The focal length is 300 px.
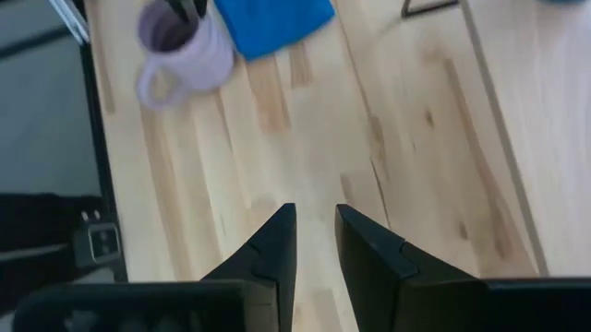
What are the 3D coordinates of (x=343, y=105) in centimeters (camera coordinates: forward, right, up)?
(39.5, 6.5, 7.9)

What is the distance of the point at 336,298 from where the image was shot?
0.373m

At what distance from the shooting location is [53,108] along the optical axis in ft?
1.516

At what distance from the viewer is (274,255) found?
0.221ft

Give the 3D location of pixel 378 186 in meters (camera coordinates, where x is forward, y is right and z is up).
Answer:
(0.378, 0.105, -0.026)

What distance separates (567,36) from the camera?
0.740 ft

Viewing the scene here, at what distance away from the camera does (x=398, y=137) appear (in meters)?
0.380

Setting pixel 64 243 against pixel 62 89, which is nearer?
pixel 64 243

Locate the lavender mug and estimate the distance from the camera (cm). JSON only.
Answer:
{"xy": [180, 51], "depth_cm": 32.2}

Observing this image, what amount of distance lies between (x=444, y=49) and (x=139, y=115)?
1.404 feet

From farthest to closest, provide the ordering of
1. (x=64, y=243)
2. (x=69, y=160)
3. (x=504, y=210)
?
(x=69, y=160) > (x=64, y=243) > (x=504, y=210)

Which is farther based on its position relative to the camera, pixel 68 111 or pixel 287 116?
pixel 68 111

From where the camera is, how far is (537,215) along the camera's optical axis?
0.218 metres

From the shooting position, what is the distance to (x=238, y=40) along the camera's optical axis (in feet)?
1.345

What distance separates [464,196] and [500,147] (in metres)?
0.075

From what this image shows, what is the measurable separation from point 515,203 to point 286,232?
0.380m

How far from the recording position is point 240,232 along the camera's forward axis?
1.310 feet
